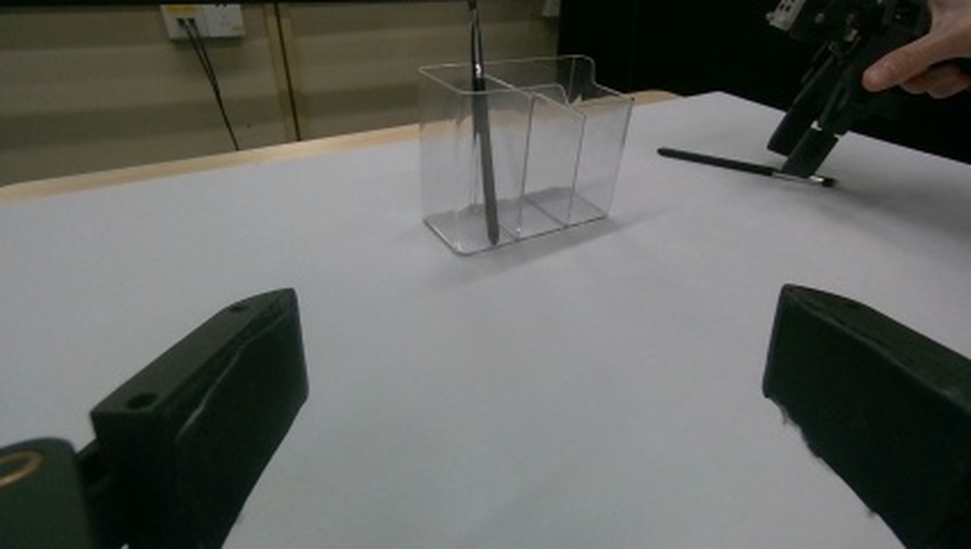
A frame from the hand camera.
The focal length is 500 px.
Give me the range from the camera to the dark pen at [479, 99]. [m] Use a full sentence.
The range from the camera to the dark pen at [479, 99] is 0.255 m.
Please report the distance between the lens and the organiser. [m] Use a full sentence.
The organiser lies at roughly 0.288 m from the camera.
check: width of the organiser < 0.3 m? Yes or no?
Yes
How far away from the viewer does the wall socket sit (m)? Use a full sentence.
By my estimate, the wall socket is 1.200 m from the camera.
